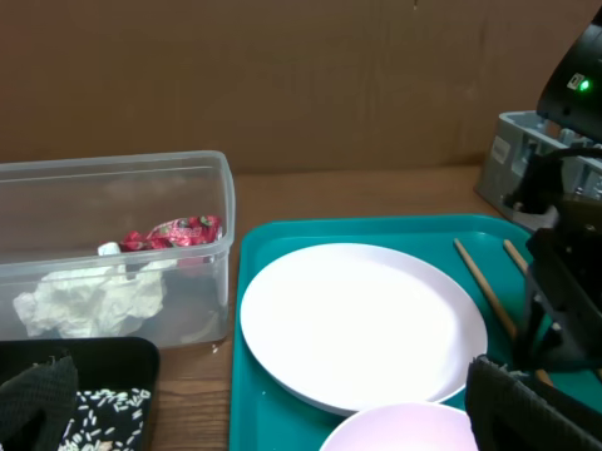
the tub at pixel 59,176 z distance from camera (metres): 0.39
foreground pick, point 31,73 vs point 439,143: point 31,73
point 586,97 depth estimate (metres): 0.20
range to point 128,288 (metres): 0.27
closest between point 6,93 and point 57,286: point 57,286
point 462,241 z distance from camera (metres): 0.45
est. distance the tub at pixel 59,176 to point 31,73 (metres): 0.23
